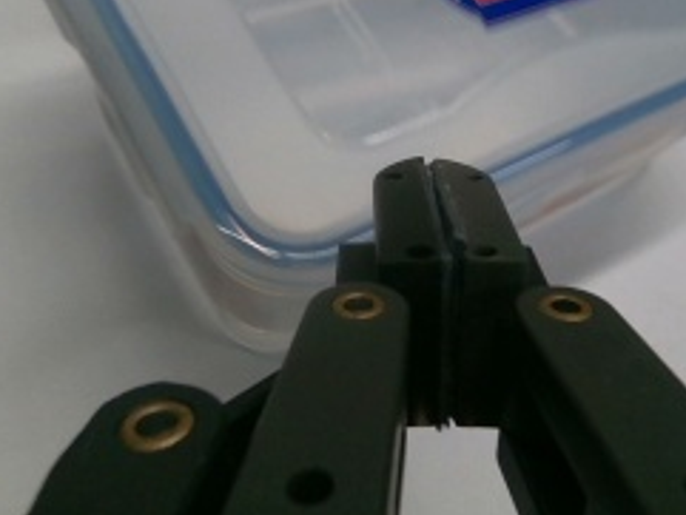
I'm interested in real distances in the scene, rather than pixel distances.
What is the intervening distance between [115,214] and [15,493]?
0.236 ft

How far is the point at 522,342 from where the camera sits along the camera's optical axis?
2.94 inches

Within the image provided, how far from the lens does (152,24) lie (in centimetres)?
20.3

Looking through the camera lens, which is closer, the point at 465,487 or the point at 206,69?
the point at 465,487

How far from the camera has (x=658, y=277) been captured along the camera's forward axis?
0.656 feet

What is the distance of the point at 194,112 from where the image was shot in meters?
0.191

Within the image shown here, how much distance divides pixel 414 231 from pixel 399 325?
21 mm

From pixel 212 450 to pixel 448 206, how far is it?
0.178ft

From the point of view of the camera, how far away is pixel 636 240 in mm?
204

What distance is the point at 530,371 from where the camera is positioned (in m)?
0.072

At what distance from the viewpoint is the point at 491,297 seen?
83 millimetres

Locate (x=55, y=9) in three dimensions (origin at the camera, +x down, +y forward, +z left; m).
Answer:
(-0.079, 0.198, 0.091)

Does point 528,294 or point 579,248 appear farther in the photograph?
point 579,248

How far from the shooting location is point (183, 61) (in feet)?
0.653

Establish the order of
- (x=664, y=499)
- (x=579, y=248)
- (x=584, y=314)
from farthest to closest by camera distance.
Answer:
(x=579, y=248)
(x=584, y=314)
(x=664, y=499)

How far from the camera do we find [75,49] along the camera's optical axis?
19.1 cm

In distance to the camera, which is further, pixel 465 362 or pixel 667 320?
pixel 667 320

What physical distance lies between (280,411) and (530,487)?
0.035 metres

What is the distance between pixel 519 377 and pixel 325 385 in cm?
2.8

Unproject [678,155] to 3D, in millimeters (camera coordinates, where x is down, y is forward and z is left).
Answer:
(-39, 228, -129)

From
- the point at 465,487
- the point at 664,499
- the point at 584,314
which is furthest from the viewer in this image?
the point at 465,487

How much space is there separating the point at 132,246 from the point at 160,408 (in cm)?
11.4

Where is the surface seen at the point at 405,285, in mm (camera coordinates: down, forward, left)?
(4, 86, -9)
